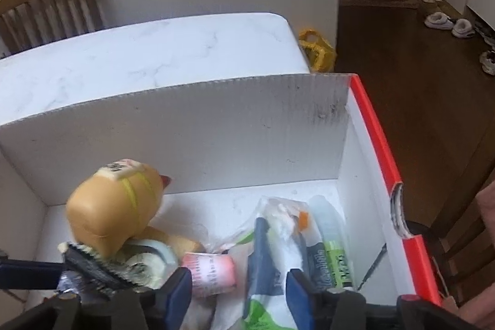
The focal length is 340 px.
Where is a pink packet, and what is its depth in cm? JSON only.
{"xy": [208, 273], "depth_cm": 18.9}
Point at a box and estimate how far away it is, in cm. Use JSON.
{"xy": [202, 126], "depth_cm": 23.6}
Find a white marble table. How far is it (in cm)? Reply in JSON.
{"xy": [110, 66], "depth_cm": 44.1}
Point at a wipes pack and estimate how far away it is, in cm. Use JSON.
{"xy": [270, 277], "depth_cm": 17.5}
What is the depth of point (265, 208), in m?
0.206
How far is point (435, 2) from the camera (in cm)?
195.8
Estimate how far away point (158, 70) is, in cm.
41.8
